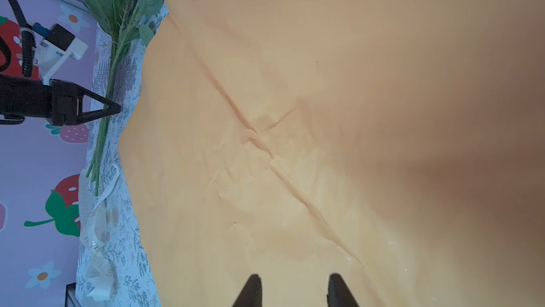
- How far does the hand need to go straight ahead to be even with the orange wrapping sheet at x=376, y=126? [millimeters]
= 91
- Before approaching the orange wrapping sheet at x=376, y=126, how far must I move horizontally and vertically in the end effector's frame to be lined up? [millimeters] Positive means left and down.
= [-60, -33]
